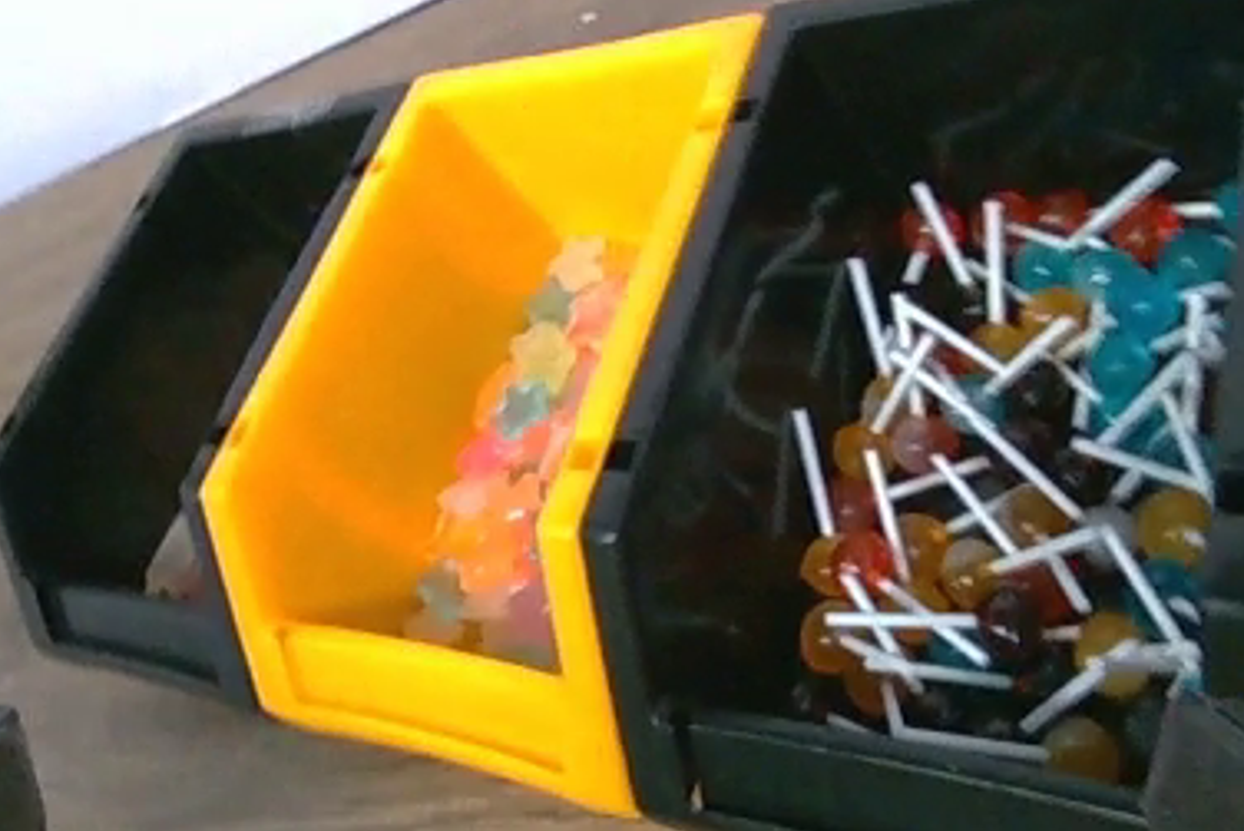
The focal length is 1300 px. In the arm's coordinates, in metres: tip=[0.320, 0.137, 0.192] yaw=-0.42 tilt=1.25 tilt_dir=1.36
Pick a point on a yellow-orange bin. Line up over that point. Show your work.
Yellow-orange bin: at (504, 157)
Spot straight below the gripper: below the image
Error right in the image ≈ -0.103 m
Error up in the image ≈ 0.261 m
Image right, in the arm's axes = (cos(yaw), sin(yaw)) = (cos(-0.42), sin(-0.42)) = (0.913, -0.408)
Image up, in the arm's axes = (-sin(yaw), cos(yaw)) = (0.408, 0.913)
Move = error right × image right + error up × image up = -0.103 × (0.913, -0.408) + 0.261 × (0.408, 0.913) = (0.012, 0.280) m
Target = tip + move = (0.320, 0.137) + (0.012, 0.280) = (0.332, 0.417) m
Length of the move = √(0.012² + 0.280²) = 0.280 m
Already lined up (within 0.02 m)? 0.280 ≥ 0.02, so no
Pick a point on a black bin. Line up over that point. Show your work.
Black bin: at (100, 451)
Spot straight below the gripper: below the image
Error right in the image ≈ -0.272 m
Error up in the image ≈ 0.224 m
Image right, in the arm's axes = (cos(yaw), sin(yaw)) = (cos(-0.42), sin(-0.42)) = (0.913, -0.408)
Image up, in the arm's axes = (-sin(yaw), cos(yaw)) = (0.408, 0.913)
Move = error right × image right + error up × image up = -0.272 × (0.913, -0.408) + 0.224 × (0.408, 0.913) = (-0.157, 0.315) m
Target = tip + move = (0.320, 0.137) + (-0.157, 0.315) = (0.163, 0.452) m
Length of the move = √((-0.157)² + 0.315²) = 0.352 m
Already lined up (within 0.02 m)? 0.352 ≥ 0.02, so no
